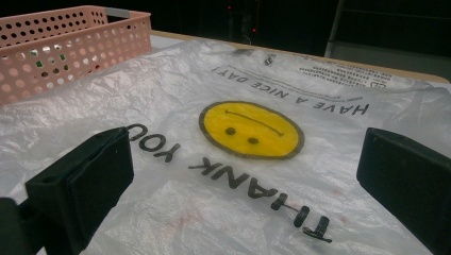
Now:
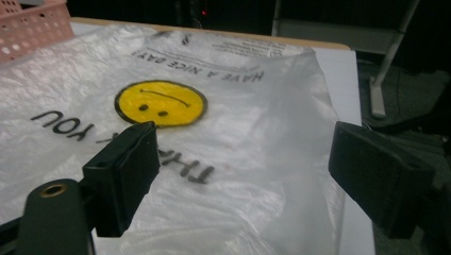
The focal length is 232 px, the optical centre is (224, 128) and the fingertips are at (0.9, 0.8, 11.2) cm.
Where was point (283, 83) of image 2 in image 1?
[401, 122]
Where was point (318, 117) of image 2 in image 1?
out of view
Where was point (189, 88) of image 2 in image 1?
[278, 114]
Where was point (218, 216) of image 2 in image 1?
out of view
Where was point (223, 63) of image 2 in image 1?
[313, 89]
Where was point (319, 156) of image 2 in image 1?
out of view
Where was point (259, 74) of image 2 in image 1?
[361, 107]
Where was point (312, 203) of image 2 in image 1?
out of view
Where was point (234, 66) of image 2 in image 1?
[326, 94]
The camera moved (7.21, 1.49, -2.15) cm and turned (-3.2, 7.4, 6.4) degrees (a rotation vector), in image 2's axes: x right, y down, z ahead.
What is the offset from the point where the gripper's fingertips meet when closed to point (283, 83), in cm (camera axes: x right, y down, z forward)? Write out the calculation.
Same point in image 1: (401, 122)
Lens distortion: small
Without the rotation = (401, 122) rotated by (3.2, -7.4, -6.4) degrees = (356, 93)
Shift in x = 356 - 283 = 73 px
Pixels from centre = 356 - 224 = 132 px
Depth = (focal length * move right - pixels from centre * move ahead) / shift = (232 * 7.21 - 132 * (-2.15)) / 73 = (1672.72 - (-283.8)) / 73 = 1956.52 / 73 = 26.8 cm
Right of the camera = (x - centre x) * depth / focal length = (283 - 224) * 26.8 / 232 = 6.8 cm
Down from the camera = (y - centre y) * depth / focal length = (83 - 128) * 26.8 / 232 = -5.2 cm
From the fingertips = (right, down, depth) - fingertips = (6.8, -5.2, 26.8) - (0.9, 0.8, 11.2) = (5.9, -6.0, 15.6) cm
Between the fingers? no
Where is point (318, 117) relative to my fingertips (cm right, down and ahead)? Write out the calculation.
Same point in image 1: out of view, so can't triangulate
Estimated depth ≈ 22.8 cm
Right of the camera = (x - centre x) * depth / focal length = (318 - 224) * 22.8 / 232 = 9.2 cm
Down from the camera = (y - centre y) * depth / focal length = (117 - 128) * 22.8 / 232 = -1.1 cm
From the fingertips = (right, down, depth) - fingertips = (9.2, -1.1, 22.8) - (0.9, 0.8, 11.2) = (8.3, -1.9, 11.6) cm
Between the fingers? no
